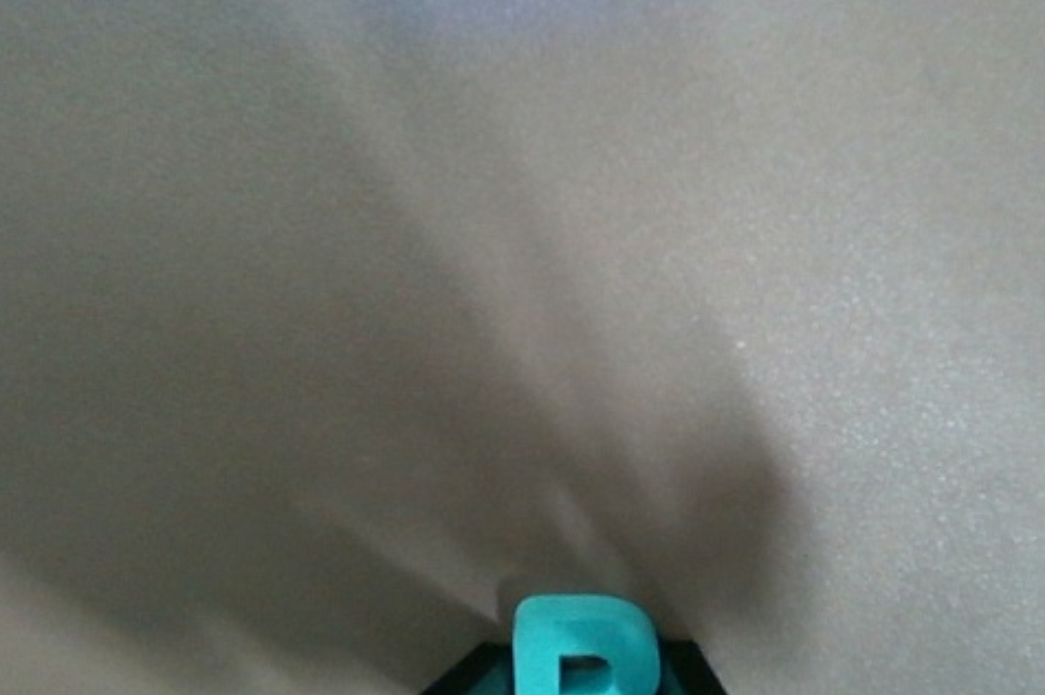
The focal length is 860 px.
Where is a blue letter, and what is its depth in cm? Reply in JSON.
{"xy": [586, 647], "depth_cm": 14.2}
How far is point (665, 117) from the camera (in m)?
0.126
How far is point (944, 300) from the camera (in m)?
0.136
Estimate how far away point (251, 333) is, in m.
0.133
